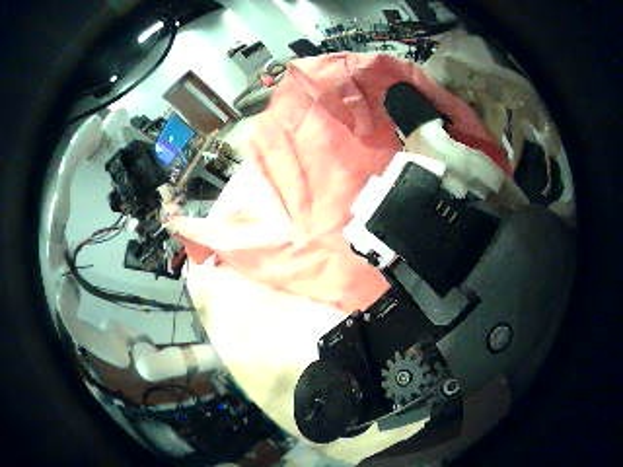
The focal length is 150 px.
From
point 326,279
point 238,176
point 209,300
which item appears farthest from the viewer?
point 238,176

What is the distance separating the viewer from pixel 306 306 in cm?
27.7

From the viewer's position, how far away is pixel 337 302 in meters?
0.246

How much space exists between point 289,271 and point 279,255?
44mm

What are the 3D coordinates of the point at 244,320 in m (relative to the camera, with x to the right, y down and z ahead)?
(-0.166, 0.240, 0.330)

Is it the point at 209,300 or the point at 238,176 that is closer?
the point at 209,300

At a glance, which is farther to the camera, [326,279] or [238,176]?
[238,176]

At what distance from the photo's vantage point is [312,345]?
0.244m

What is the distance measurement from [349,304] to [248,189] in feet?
1.560

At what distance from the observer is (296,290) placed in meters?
0.288

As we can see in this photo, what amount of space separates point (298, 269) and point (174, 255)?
1.538 metres

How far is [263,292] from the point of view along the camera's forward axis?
0.331 m

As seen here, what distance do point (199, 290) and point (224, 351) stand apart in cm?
24.9

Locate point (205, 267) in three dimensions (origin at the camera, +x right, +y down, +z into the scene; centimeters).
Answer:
(-38.6, 14.4, 47.8)

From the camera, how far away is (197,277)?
0.486 meters

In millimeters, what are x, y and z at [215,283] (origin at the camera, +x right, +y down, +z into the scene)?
(-308, 180, 424)

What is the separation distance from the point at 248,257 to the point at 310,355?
0.879 ft

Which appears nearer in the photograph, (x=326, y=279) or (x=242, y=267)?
(x=326, y=279)

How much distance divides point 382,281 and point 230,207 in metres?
0.537

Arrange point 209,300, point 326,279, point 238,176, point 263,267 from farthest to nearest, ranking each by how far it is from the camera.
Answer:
point 238,176 → point 209,300 → point 263,267 → point 326,279

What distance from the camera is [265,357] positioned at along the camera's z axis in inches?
10.70

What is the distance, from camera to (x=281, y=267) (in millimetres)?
314

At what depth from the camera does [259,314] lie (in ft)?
1.040
